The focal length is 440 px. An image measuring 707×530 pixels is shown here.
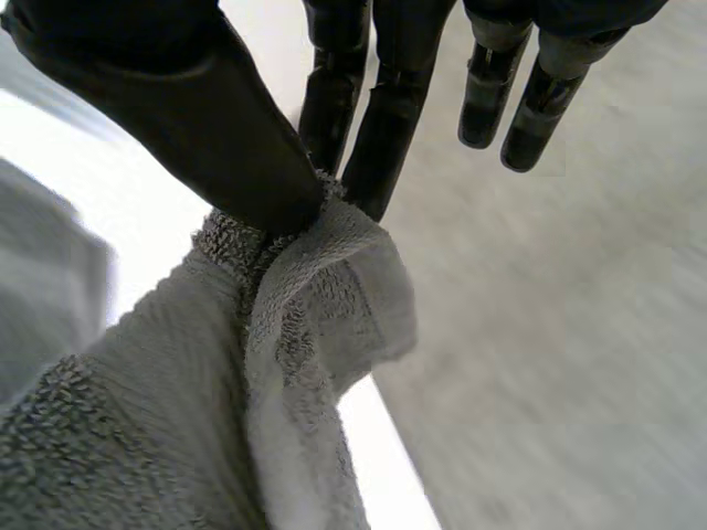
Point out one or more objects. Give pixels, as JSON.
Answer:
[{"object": "towel", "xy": [322, 275]}]

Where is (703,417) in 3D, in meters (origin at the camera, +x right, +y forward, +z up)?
(0.361, 0.441, -0.160)

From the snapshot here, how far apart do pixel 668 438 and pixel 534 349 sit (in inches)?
6.21

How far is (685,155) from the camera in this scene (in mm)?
525

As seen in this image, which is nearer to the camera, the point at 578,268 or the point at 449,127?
the point at 578,268

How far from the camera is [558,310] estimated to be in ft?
1.785

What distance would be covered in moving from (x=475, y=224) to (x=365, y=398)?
0.294 metres

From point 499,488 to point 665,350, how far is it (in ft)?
0.804

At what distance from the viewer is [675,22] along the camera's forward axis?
0.582m

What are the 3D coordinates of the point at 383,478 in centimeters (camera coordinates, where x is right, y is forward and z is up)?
(4.0, 50.5, -25.4)

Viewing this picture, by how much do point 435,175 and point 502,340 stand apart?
0.930 ft

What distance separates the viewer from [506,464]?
0.520 meters

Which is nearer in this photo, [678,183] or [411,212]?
[678,183]

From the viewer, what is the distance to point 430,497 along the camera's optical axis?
550 mm

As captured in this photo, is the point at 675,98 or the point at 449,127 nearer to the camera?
the point at 675,98

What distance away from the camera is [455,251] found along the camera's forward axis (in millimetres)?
641

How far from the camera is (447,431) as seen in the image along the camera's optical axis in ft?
1.858

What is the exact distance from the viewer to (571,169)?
591 millimetres
